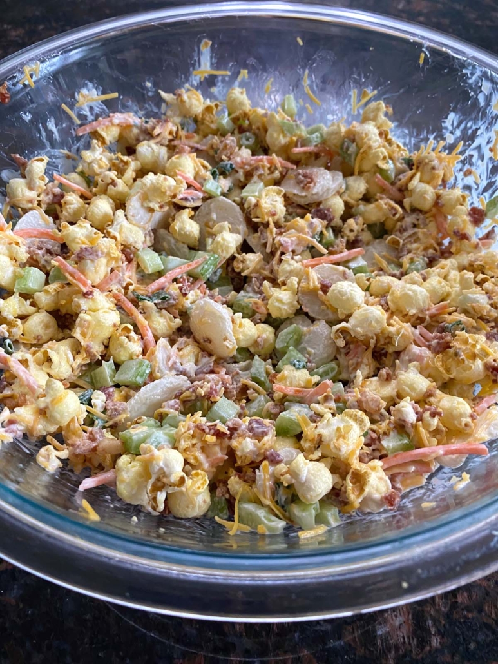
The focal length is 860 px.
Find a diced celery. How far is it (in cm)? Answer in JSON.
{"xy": [259, 517], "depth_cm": 33.1}
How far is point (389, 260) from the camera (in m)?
0.44
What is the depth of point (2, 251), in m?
0.39
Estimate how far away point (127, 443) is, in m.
0.35
